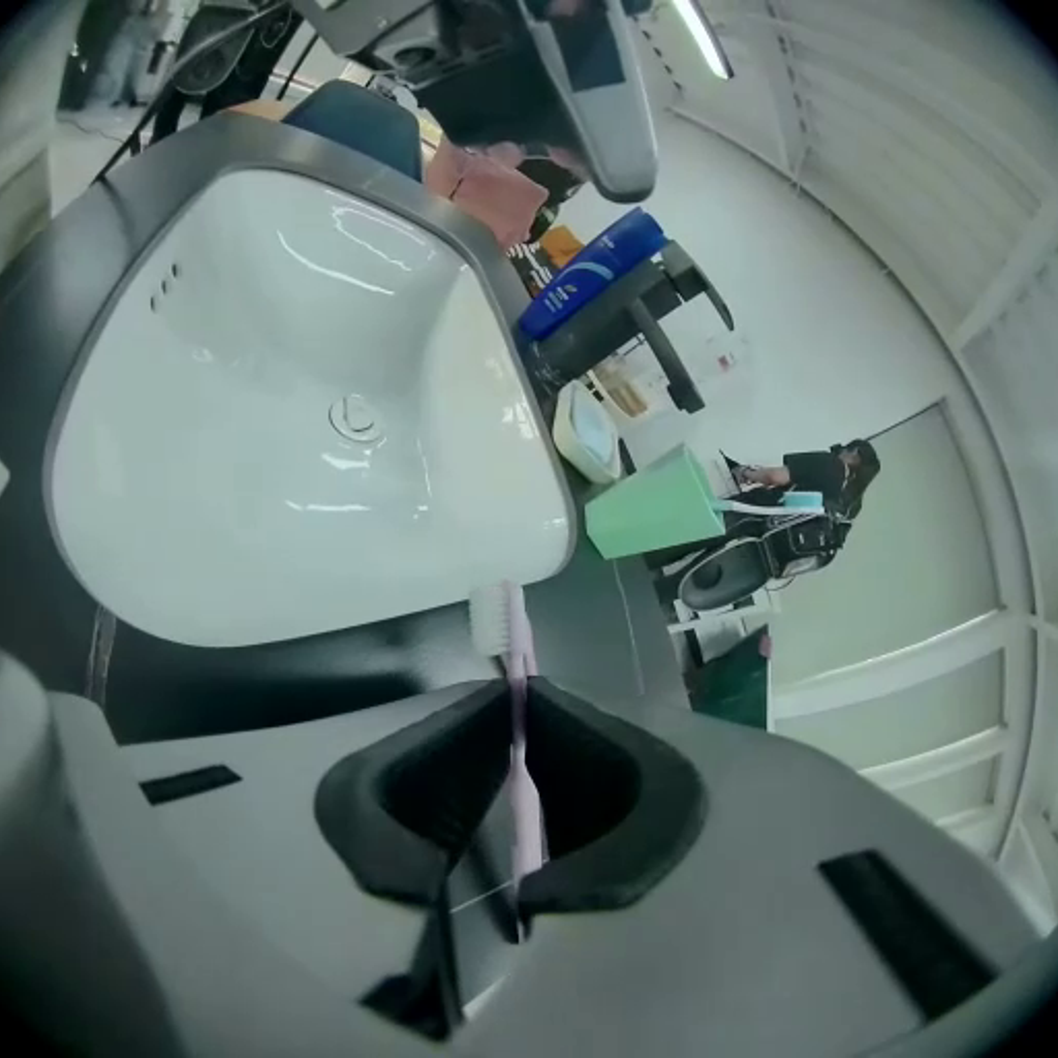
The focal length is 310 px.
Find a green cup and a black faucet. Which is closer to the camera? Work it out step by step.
Green cup: pixel (658, 509), depth: about 19.9 cm
Black faucet: pixel (631, 306), depth: about 23.7 cm
Compare the depths: 19.9 < 23.7
Closer: green cup
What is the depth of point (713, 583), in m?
1.290
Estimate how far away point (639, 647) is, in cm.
23.5
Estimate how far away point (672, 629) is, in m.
1.928
